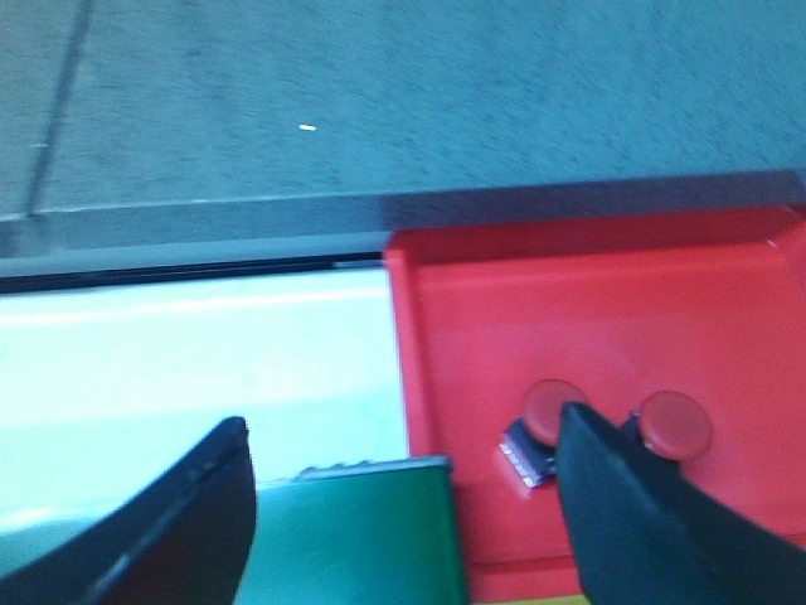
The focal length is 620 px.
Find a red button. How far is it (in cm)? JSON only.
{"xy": [675, 425], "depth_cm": 32.7}
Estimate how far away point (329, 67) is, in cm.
45.8
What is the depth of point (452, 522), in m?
0.310
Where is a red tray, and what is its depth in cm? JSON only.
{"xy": [625, 308], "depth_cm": 45.5}
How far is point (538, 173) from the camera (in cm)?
40.2
